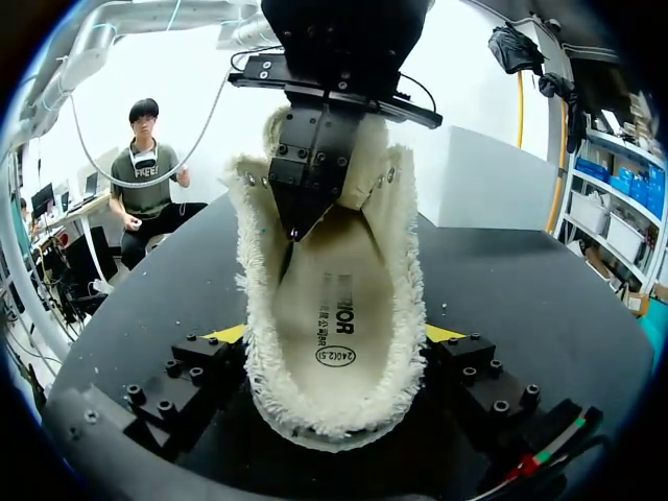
deeper object, pixel 477,143 vs pixel 240,368 ... pixel 477,143
d(pixel 432,82, pixel 212,319) (centimetres) ... 170.9
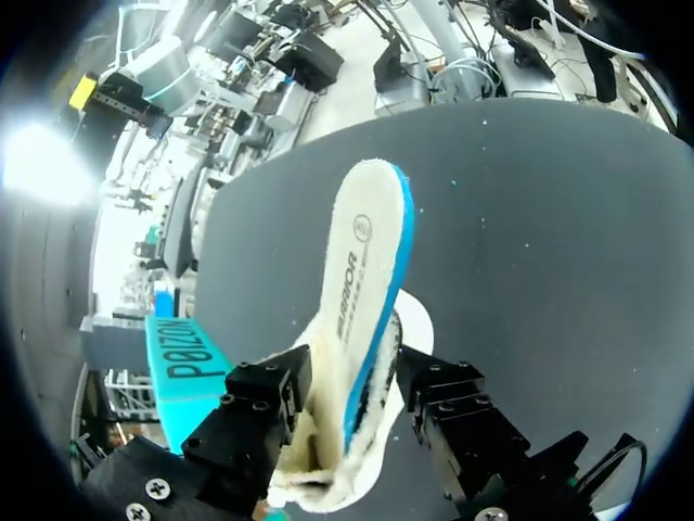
deeper object, pixel 455,194 vs pixel 420,77 ... pixel 420,77
d(pixel 455,194, pixel 326,115) (centimetres) ... 176.5
